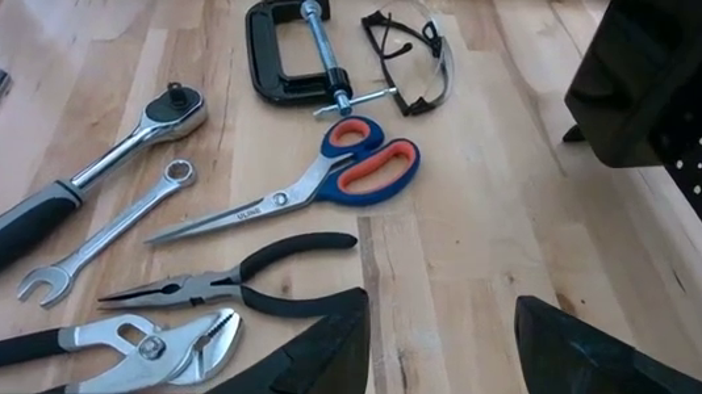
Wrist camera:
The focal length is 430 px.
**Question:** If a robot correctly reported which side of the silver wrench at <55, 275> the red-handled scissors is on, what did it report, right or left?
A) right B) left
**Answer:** A

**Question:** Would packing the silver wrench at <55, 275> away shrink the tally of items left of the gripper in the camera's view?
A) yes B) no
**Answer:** A

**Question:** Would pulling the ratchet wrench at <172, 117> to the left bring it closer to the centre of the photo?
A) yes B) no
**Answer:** B

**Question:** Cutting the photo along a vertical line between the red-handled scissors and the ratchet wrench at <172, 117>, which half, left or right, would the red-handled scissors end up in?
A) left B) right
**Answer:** B

